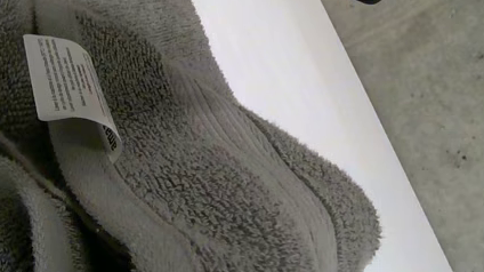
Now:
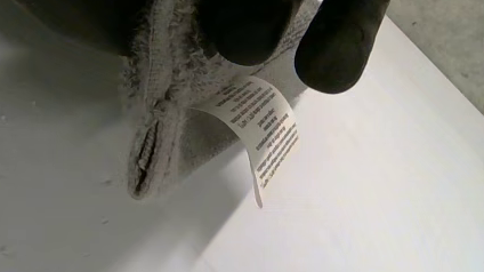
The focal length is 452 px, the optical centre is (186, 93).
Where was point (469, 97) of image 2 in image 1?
out of view
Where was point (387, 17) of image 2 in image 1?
out of view
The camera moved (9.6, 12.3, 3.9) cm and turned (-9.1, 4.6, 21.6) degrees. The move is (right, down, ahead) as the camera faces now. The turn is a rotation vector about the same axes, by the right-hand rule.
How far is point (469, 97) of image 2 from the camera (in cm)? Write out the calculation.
In image 1: out of view, so can't triangulate
Depth by eye ≈ 59.9 cm
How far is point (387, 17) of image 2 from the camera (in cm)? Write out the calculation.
In image 1: out of view, so can't triangulate
Depth by eye ≈ 61.0 cm
